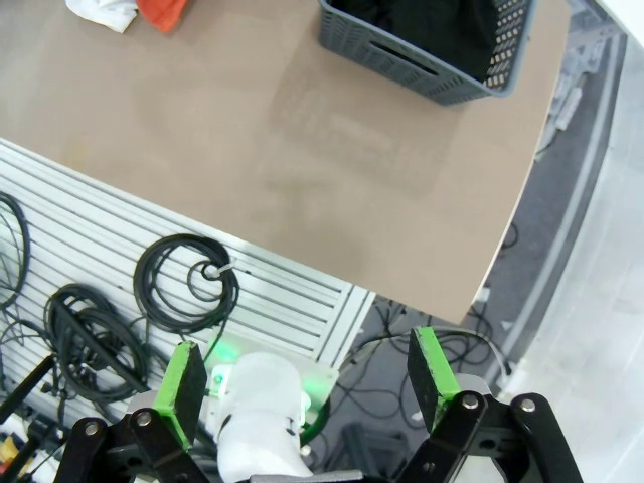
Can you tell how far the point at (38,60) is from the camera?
36.4 cm.
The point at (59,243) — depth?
55.3 cm.
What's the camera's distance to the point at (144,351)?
58.6 cm.
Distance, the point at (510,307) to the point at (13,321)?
179.2 cm.
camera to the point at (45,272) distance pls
56.0 cm.
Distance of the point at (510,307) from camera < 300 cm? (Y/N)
Y.
